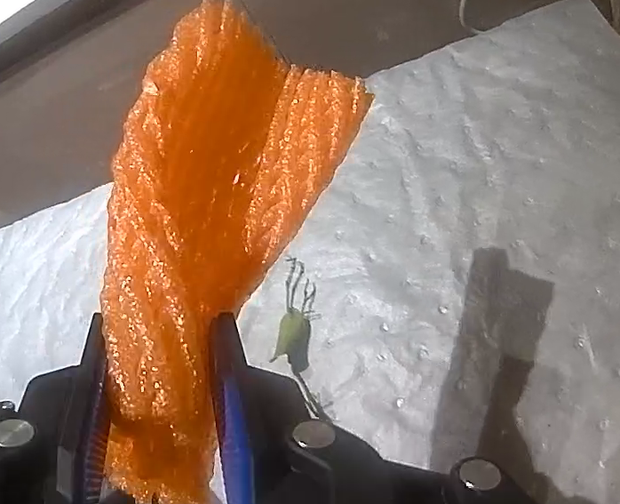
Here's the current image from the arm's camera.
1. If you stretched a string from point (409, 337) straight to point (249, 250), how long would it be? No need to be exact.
Approx. 183 mm.
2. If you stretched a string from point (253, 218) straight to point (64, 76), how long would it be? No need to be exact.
Approx. 399 mm.
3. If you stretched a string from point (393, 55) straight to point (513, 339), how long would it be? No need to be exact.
Approx. 307 mm.
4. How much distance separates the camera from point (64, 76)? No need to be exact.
Approx. 441 mm.
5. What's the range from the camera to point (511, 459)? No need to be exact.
Approx. 244 mm.
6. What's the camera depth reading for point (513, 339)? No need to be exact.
Approx. 272 mm.
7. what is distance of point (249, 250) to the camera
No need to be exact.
Approx. 131 mm.
